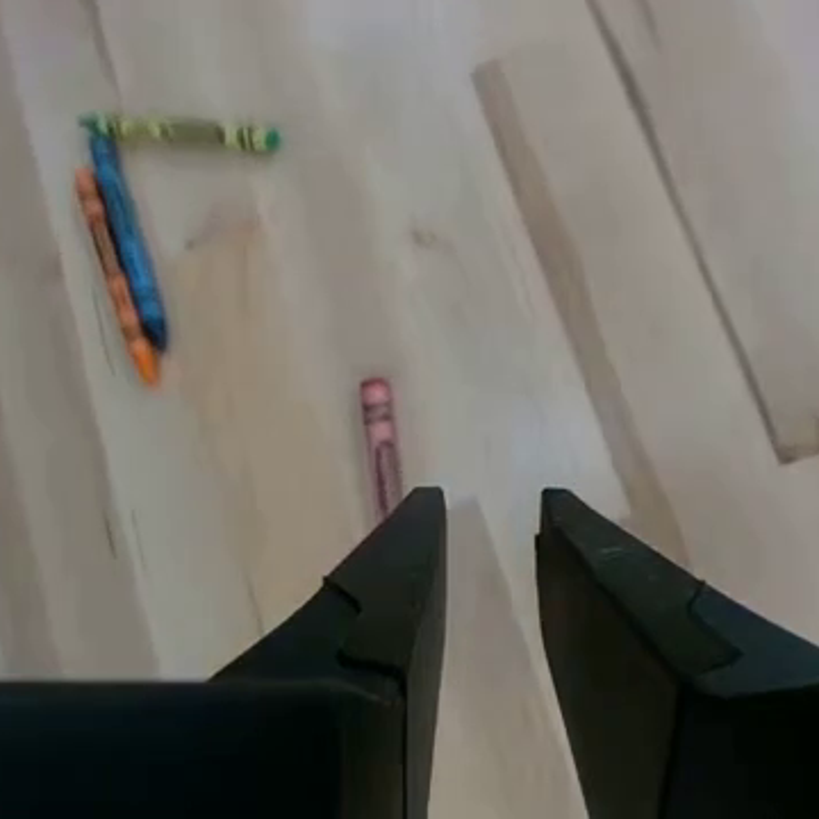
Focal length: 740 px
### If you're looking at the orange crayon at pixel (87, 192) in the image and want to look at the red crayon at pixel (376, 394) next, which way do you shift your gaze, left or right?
right

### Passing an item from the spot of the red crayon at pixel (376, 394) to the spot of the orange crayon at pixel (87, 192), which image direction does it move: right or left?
left

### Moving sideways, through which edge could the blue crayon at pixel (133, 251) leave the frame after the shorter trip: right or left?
left

